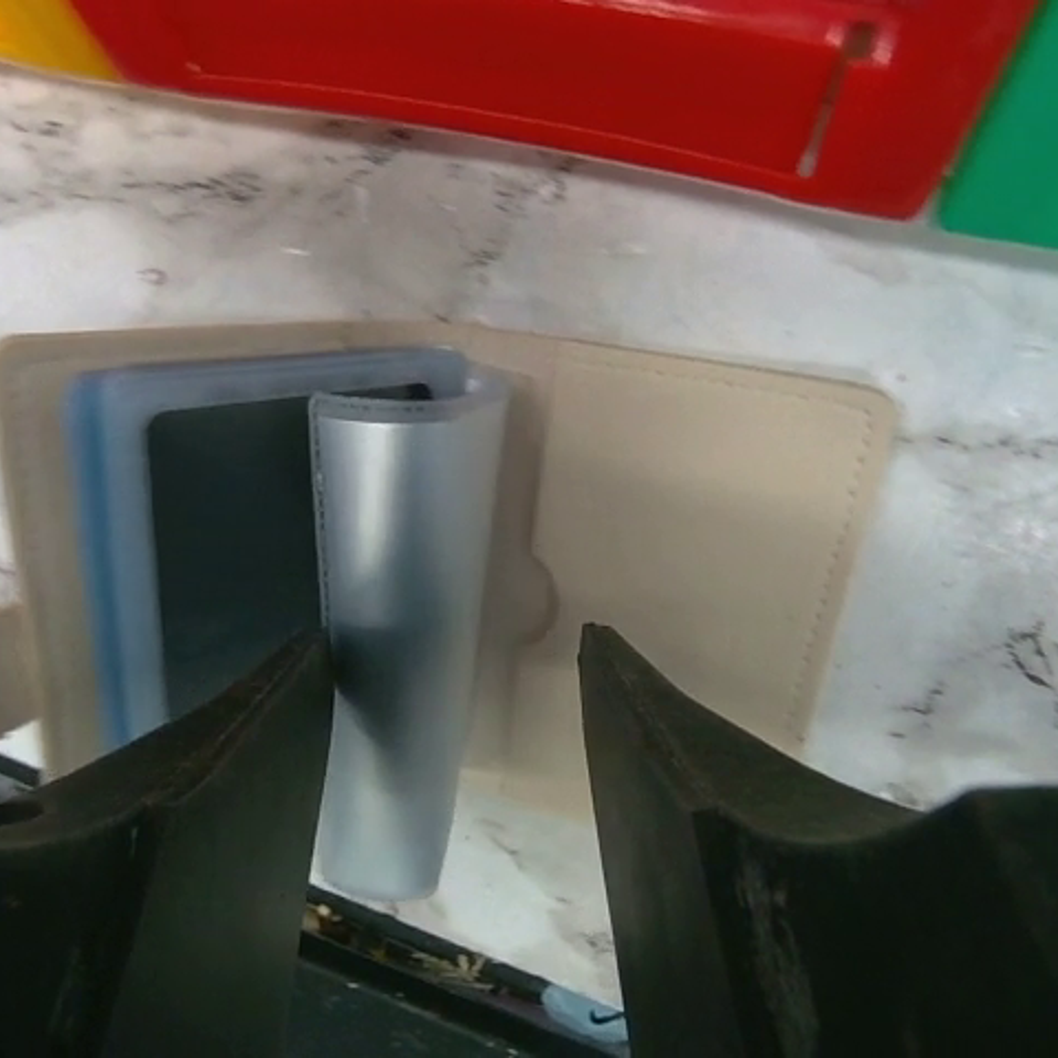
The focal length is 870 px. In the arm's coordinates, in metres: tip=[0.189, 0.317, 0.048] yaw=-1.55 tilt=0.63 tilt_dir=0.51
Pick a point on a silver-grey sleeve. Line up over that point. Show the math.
Silver-grey sleeve: at (406, 508)
Where the gripper would land: (457, 643)
Error right in the image: about -0.004 m
Error up in the image: about 0.026 m
Image right, in the arm's axes = (cos(yaw), sin(yaw)) = (cos(-1.55), sin(-1.55)) = (0.021, -1.000)
Image up, in the arm's axes = (-sin(yaw), cos(yaw)) = (1.000, 0.021)
Move = error right * image right + error up * image up = -0.004 * (0.021, -1.000) + 0.026 * (1.000, 0.021) = (0.026, 0.005) m
Target = tip + move = (0.189, 0.317) + (0.026, 0.005) = (0.215, 0.322) m
Length of the move = sqrt(0.026^2 + 0.005^2) = 0.026 m
Lined up already (within 0.02 m)? 0.026 >= 0.02, so no
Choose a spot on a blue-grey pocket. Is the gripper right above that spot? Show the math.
Blue-grey pocket: at (109, 530)
Where the gripper would land: (457, 643)
Error right in the image: about -0.044 m
Error up in the image: about 0.025 m
Image right, in the arm's axes = (cos(yaw), sin(yaw)) = (cos(-1.55), sin(-1.55)) = (0.021, -1.000)
Image up, in the arm's axes = (-sin(yaw), cos(yaw)) = (1.000, 0.021)
Move = error right * image right + error up * image up = -0.044 * (0.021, -1.000) + 0.025 * (1.000, 0.021) = (0.024, 0.045) m
Target = tip + move = (0.189, 0.317) + (0.024, 0.045) = (0.213, 0.362) m
Length of the move = sqrt(0.024^2 + 0.045^2) = 0.051 m
Lined up (within 0.02 m)? 0.051 >= 0.02, so no
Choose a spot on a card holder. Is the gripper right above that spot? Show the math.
Card holder: at (704, 530)
Where the gripper would land: (457, 643)
Error right in the image: about 0.038 m
Error up in the image: about 0.013 m
Image right, in the arm's axes = (cos(yaw), sin(yaw)) = (cos(-1.55), sin(-1.55)) = (0.021, -1.000)
Image up, in the arm's axes = (-sin(yaw), cos(yaw)) = (1.000, 0.021)
Move = error right * image right + error up * image up = 0.038 * (0.021, -1.000) + 0.013 * (1.000, 0.021) = (0.014, -0.038) m
Target = tip + move = (0.189, 0.317) + (0.014, -0.038) = (0.203, 0.279) m
Length of the move = sqrt(0.014^2 + (-0.038)^2) = 0.040 m
Lined up (within 0.02 m)? 0.040 >= 0.02, so no
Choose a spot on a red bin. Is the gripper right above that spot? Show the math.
Red bin: at (505, 89)
Where the gripper would land: (457, 643)
Error right in the image: about 0.012 m
Error up in the image: about 0.085 m
Image right, in the arm's axes = (cos(yaw), sin(yaw)) = (cos(-1.55), sin(-1.55)) = (0.021, -1.000)
Image up, in the arm's axes = (-sin(yaw), cos(yaw)) = (1.000, 0.021)
Move = error right * image right + error up * image up = 0.012 * (0.021, -1.000) + 0.085 * (1.000, 0.021) = (0.085, -0.010) m
Target = tip + move = (0.189, 0.317) + (0.085, -0.010) = (0.274, 0.307) m
Length of the move = sqrt(0.085^2 + (-0.010)^2) = 0.086 m
Lined up (within 0.02 m)? 0.086 >= 0.02, so no
